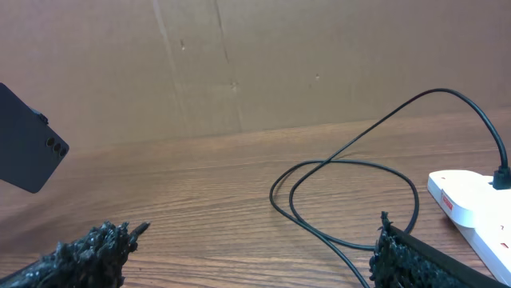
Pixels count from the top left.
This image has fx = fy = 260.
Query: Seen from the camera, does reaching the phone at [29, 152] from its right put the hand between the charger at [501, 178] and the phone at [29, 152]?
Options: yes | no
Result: yes
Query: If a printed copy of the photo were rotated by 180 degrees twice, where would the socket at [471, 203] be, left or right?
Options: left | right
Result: right
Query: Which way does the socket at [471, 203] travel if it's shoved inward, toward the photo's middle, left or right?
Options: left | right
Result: left
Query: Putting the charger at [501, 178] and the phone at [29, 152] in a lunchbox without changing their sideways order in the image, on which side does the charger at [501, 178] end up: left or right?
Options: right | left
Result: right
